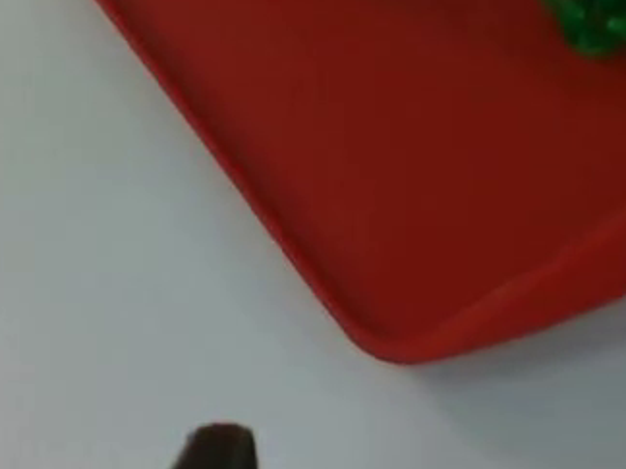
Depth comparison between pixel 578,427 and pixel 97,99: which is farther?
Answer:
Pixel 97,99.
Estimate depth: pixel 501,147.
Answer:
Approximately 18 in.
Does the gap between the lens and pixel 524,136 exceed 37 in? Answer yes or no.
Answer:
No.
Give me the depth of pixel 319,342.
Answer:
Approximately 16 in.
Estimate how far pixel 578,427 lies from pixel 524,136 in the physical scene.
Answer:
Approximately 5 in.
Estimate how far from the lens pixel 480,159 is.
Answer:
Approximately 18 in.
please estimate depth for pixel 366,398
Answer:
Approximately 16 in.
